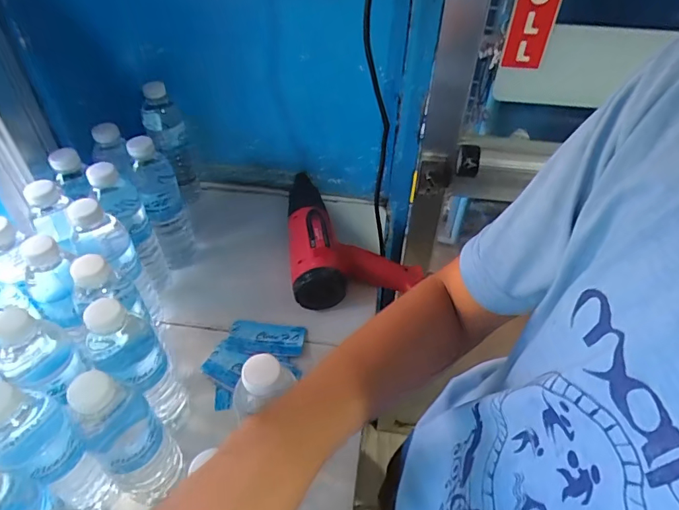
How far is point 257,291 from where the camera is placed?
706mm

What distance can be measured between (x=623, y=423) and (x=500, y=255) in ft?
0.45

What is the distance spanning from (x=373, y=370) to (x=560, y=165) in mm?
185

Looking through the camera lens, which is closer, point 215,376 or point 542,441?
point 542,441

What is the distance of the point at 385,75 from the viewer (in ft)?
2.21

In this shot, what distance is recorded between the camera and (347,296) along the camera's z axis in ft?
2.18

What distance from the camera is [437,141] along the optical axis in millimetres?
735

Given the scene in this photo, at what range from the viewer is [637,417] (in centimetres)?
20.7

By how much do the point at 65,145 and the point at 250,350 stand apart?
1.146 feet

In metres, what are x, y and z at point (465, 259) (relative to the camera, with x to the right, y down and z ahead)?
(0.098, 0.004, 0.358)

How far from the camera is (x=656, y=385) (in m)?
0.20

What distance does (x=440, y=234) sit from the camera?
0.81m

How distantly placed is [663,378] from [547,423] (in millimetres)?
87

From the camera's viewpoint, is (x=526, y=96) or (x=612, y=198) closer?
(x=612, y=198)

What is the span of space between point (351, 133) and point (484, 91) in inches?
15.41

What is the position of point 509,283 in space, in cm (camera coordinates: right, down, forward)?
(11.9, 2.0, 32.2)

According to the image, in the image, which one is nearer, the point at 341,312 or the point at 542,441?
the point at 542,441

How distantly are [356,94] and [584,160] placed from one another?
26.25 inches

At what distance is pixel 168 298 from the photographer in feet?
2.20

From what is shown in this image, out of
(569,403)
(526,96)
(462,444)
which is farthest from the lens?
(526,96)

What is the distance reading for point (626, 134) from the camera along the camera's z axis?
0.24m

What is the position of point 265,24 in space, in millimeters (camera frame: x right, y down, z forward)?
(-91, -286, 569)

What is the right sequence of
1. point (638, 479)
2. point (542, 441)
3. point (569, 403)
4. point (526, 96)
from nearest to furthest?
point (638, 479) → point (569, 403) → point (542, 441) → point (526, 96)
